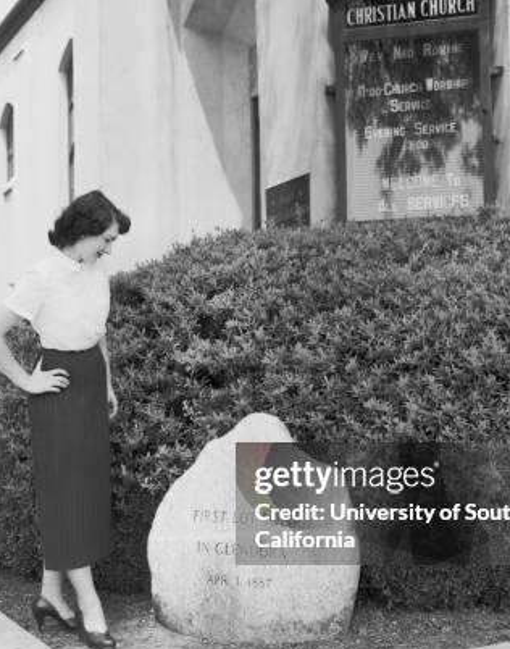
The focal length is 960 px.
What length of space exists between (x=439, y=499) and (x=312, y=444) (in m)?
0.61

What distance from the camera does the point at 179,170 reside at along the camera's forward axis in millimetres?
9804

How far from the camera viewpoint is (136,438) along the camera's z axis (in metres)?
4.29

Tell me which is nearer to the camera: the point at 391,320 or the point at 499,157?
the point at 391,320

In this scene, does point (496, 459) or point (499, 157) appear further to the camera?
point (499, 157)

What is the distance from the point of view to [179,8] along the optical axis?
32.5ft

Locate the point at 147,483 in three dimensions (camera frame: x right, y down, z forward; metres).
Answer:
(-0.48, 0.71, 4.25)

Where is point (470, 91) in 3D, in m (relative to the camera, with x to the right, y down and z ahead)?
(1.45, -1.56, 6.45)

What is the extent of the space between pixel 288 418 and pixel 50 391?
100 centimetres

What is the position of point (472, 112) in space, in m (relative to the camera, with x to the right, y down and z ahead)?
(1.45, -1.42, 6.44)

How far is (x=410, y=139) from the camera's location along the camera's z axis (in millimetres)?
6574

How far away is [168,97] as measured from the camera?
9.85 m

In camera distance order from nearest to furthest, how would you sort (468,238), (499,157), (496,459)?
1. (496,459)
2. (468,238)
3. (499,157)

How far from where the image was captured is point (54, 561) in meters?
3.87

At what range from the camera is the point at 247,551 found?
148 inches

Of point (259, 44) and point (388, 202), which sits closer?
point (388, 202)

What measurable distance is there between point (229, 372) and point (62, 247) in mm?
906

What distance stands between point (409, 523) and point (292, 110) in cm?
434

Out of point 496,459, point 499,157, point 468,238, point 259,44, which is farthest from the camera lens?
point 259,44

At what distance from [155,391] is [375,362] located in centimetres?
101

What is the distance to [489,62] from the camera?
6.43 meters

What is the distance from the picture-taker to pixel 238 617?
12.5 ft

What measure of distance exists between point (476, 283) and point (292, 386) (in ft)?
2.94
